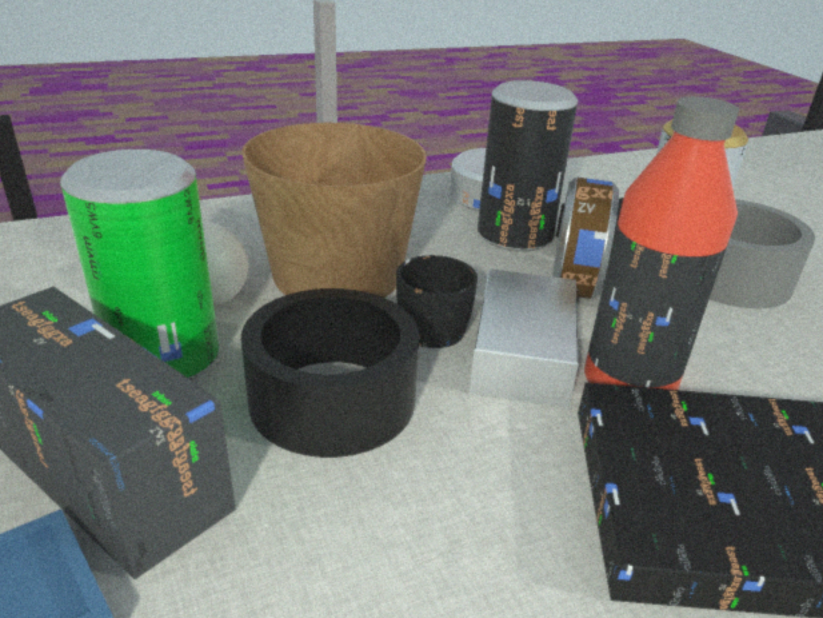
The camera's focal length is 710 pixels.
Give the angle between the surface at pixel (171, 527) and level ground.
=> 90 deg
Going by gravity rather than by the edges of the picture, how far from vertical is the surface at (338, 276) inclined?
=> 8 deg
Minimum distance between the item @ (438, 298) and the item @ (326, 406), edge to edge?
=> 2.5 centimetres
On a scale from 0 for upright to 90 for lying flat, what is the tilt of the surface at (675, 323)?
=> 0 deg
